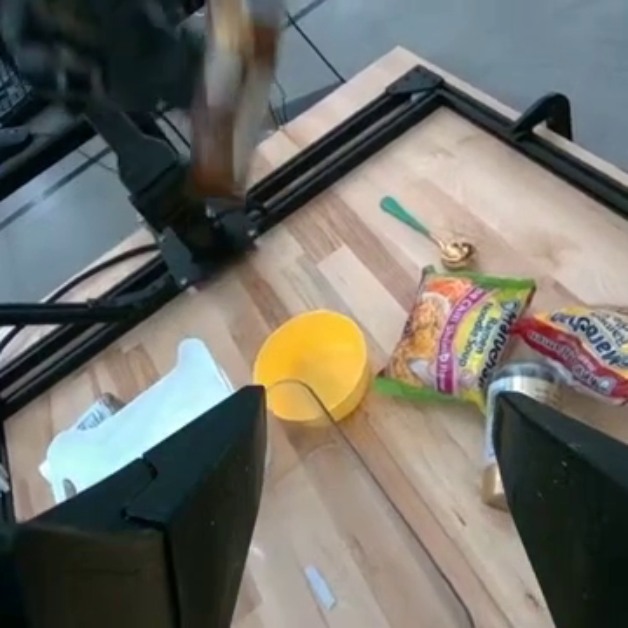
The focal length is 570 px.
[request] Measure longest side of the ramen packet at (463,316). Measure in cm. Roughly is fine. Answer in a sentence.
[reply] In the real world, the longest dimension of the ramen packet at (463,316) is about 13 centimetres.
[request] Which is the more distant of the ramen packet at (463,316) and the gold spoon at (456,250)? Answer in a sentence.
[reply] Checking the ramen packet at (463,316) against the gold spoon at (456,250), the farther from the camera turns out to be the gold spoon.
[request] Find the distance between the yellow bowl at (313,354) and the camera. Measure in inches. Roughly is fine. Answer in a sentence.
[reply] Seen from the camera, the yellow bowl at (313,354) lies at a depth of 23 inches.
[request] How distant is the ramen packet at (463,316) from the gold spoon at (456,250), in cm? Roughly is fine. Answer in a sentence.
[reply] The ramen packet at (463,316) lies at a distance from the gold spoon at (456,250) of about 11 centimetres.
